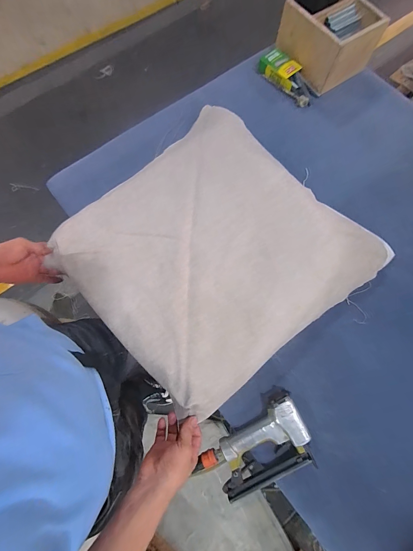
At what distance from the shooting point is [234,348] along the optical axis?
0.49 metres

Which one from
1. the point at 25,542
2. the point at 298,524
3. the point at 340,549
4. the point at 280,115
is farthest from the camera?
the point at 298,524

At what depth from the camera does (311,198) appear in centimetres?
59.2

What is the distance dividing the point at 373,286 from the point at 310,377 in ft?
0.86

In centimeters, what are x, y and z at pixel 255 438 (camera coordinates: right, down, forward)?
(9.5, 31.6, 50.5)

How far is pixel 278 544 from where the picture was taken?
1078 mm

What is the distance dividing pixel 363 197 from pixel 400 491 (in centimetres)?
64.9

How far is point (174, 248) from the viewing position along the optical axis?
1.815 feet

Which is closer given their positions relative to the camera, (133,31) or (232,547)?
(232,547)

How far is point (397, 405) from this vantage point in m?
0.55

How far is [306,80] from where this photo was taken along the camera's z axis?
2.487 ft

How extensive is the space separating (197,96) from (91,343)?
2.371 ft

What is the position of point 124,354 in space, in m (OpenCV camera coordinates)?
(-0.191, 0.185, 0.609)

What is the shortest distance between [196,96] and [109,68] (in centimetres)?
151.8

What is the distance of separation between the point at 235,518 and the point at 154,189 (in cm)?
136.1

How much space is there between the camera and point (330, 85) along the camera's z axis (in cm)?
76.2

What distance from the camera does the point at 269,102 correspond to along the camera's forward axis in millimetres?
761

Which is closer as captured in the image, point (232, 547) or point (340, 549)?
point (340, 549)

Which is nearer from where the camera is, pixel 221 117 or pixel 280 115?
pixel 221 117

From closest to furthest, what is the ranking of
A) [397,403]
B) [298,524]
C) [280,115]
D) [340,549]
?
[340,549] < [397,403] < [280,115] < [298,524]

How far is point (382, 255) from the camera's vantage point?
599 mm

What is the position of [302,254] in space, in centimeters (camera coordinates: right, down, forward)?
(19.9, -4.3, 53.7)

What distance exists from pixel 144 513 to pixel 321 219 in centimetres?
60.8
